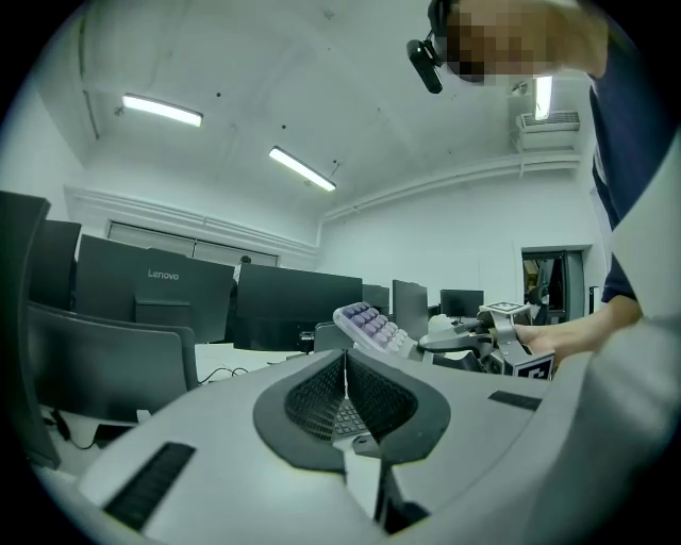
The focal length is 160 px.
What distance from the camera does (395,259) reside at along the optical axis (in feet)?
8.871

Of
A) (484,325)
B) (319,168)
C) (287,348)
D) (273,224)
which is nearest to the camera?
(484,325)

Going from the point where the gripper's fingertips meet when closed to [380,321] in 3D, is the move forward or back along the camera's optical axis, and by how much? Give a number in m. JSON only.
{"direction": "forward", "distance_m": 0.135}

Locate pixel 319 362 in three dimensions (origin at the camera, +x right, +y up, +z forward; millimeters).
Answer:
(-13, -54, 87)

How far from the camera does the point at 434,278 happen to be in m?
2.243

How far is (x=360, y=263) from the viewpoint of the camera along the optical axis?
316.9 cm

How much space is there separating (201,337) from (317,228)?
3673mm

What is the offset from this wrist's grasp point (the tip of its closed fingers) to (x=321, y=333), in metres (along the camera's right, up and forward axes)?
(-0.077, -0.162, 0.417)

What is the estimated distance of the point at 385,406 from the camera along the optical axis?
66mm

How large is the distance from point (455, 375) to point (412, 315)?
714mm

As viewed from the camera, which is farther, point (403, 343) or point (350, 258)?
point (350, 258)

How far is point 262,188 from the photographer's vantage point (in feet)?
9.381

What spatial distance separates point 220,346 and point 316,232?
344.9cm

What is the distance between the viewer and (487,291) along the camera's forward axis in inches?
67.76

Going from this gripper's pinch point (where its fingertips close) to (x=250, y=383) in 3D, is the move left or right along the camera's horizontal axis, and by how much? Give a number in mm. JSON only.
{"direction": "left", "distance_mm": 52}

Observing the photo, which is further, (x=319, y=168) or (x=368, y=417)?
(x=319, y=168)

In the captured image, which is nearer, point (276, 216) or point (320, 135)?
point (320, 135)

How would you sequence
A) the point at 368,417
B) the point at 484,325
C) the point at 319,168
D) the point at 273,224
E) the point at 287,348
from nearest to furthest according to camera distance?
the point at 368,417
the point at 484,325
the point at 287,348
the point at 319,168
the point at 273,224

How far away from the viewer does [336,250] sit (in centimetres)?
361.1

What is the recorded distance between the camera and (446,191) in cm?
224.1

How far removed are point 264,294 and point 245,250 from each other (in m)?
3.140

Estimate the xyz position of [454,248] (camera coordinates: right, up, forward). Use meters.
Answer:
(1.684, 0.339, 2.095)

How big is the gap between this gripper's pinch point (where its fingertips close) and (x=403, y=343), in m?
0.153

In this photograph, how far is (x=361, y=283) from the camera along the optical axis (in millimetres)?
882

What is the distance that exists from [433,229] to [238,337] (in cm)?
275.9

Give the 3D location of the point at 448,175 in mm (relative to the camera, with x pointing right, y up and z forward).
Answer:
(1602, 1450, 1940)

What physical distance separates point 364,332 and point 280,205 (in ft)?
11.775
